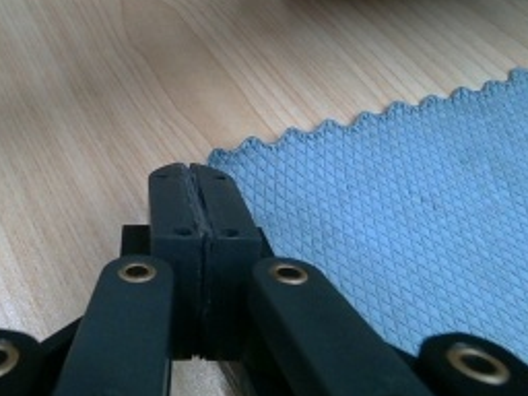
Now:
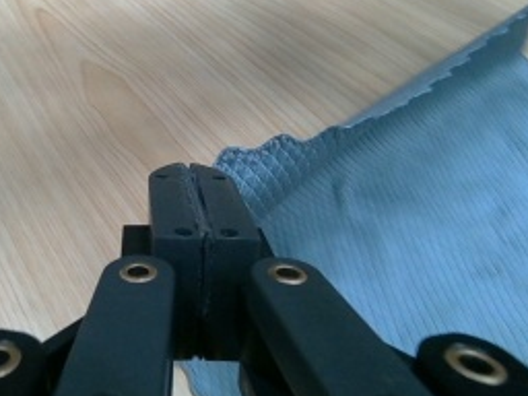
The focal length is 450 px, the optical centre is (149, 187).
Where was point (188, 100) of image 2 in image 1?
[270, 49]
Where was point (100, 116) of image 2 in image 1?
[144, 62]
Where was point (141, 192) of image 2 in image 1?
hidden
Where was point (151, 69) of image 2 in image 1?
[216, 0]
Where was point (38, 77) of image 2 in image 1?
out of view
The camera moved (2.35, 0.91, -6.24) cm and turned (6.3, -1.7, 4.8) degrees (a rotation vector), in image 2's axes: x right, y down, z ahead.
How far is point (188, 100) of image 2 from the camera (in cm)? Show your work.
Same point in image 1: (270, 49)
Lens distortion: small
With the camera's turn undone = (270, 49) rotated by (-6.3, 1.7, -4.8) degrees = (271, 91)
Disparity in x = 271 − 188 = 83 px
Pixels from centre = 271 − 149 = 122 px
Depth = (focal length × move right − pixels from centre × move ahead) / disparity = (450 × 2.35 − 122 × (-6.24)) / 83 = (1057.5 − (-761.28)) / 83 = 1818.78 / 83 = 21.9 cm
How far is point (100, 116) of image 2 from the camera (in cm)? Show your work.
Same point in image 1: (144, 62)
Lens distortion: small
With the camera's turn undone = (144, 62) rotated by (-6.3, 1.7, -4.8) degrees = (149, 114)
Disparity in x = 149 − 100 = 49 px
Pixels from centre = 149 − 149 = 0 px
Depth = (focal length × move right − pixels from centre × move ahead) / disparity = (450 × 2.35 − 0 × (-6.24)) / 49 = (1057.5 − 0) / 49 = 1057.5 / 49 = 21.6 cm
